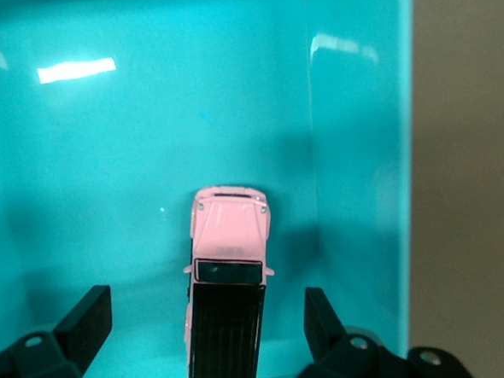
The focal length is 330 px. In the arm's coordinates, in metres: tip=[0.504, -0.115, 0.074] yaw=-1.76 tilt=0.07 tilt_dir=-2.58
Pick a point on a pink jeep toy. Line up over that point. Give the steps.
Pink jeep toy: pixel (227, 269)
Spot straight below the gripper: (211, 264)
Offset right in the image ≈ 0.010 m
Offset up in the image ≈ -0.004 m
Image right, in the arm's axes = (cos(yaw), sin(yaw)) = (cos(-1.76), sin(-1.76)) = (-0.188, -0.982)
Image up, in the arm's axes = (-sin(yaw), cos(yaw)) = (0.982, -0.188)
Move = offset right × image right + offset up × image up = 0.010 × (-0.188, -0.982) + (-0.004) × (0.982, -0.188) = (-0.006, -0.009) m
New position = tip + move = (0.504, -0.115) + (-0.006, -0.009) = (0.498, -0.124) m
Length of the move = √((-0.006)² + (-0.009)²) = 0.011 m
Lined up before moving (within 0.02 m)? 0.011 < 0.02, so yes
